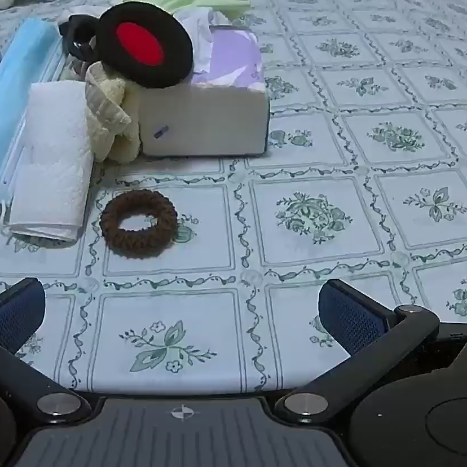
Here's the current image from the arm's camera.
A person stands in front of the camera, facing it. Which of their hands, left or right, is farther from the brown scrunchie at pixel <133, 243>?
left
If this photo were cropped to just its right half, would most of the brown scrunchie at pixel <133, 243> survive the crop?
no
